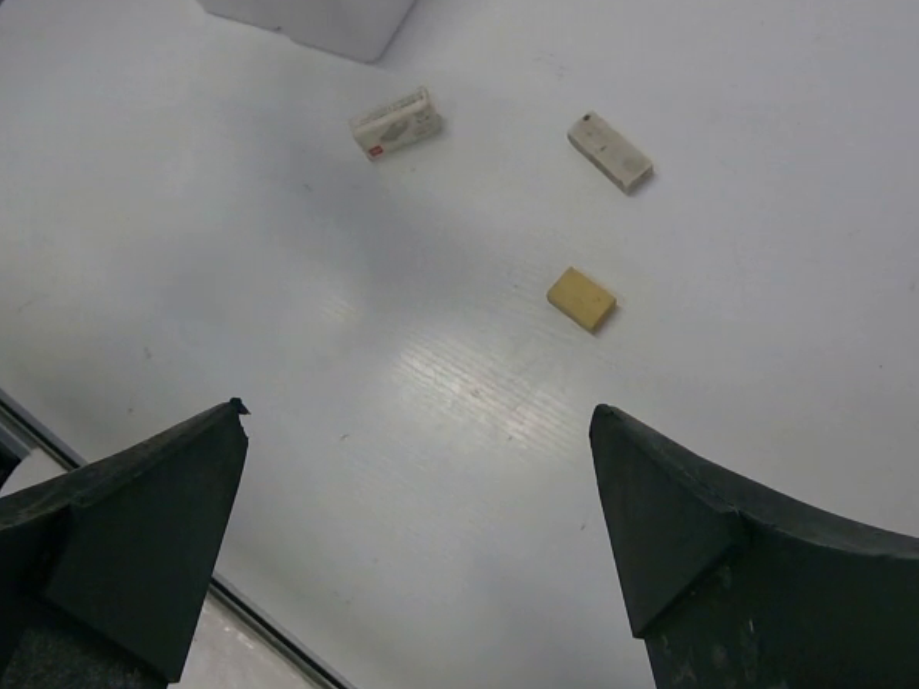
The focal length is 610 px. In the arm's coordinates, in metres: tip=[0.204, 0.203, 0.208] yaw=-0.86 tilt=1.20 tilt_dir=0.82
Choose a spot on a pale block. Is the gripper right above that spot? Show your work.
Pale block: pixel (397, 127)
Going straight down, the gripper lands at: (535, 485)
Offset right in the image ≈ -0.073 m
Offset up in the image ≈ 0.223 m
Image right, in the arm's axes = (cos(yaw), sin(yaw)) = (cos(-0.86), sin(-0.86)) = (0.652, -0.758)
Image up, in the arm's axes = (-sin(yaw), cos(yaw)) = (0.758, 0.652)
Move = offset right · image right + offset up · image up = -0.073 · (0.652, -0.758) + 0.223 · (0.758, 0.652) = (0.121, 0.201) m
Goal = tip + move = (0.204, 0.203) + (0.121, 0.201) = (0.325, 0.404) m
Length of the move = √(0.121² + 0.201²) = 0.235 m
Lined up (within 0.02 m)? 0.235 ≥ 0.02, so no
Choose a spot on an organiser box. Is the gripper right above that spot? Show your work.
Organiser box: pixel (319, 14)
Going straight down, the gripper lands at: (535, 485)
Offset right in the image ≈ -0.122 m
Offset up in the image ≈ 0.308 m
Image right, in the arm's axes = (cos(yaw), sin(yaw)) = (cos(-0.86), sin(-0.86)) = (0.652, -0.758)
Image up, in the arm's axes = (-sin(yaw), cos(yaw)) = (0.758, 0.652)
Move = offset right · image right + offset up · image up = -0.122 · (0.652, -0.758) + 0.308 · (0.758, 0.652) = (0.154, 0.293) m
Goal = tip + move = (0.204, 0.203) + (0.154, 0.293) = (0.358, 0.496) m
Length of the move = √(0.154² + 0.293²) = 0.331 m
Lined up (within 0.02 m)? 0.331 ≥ 0.02, so no
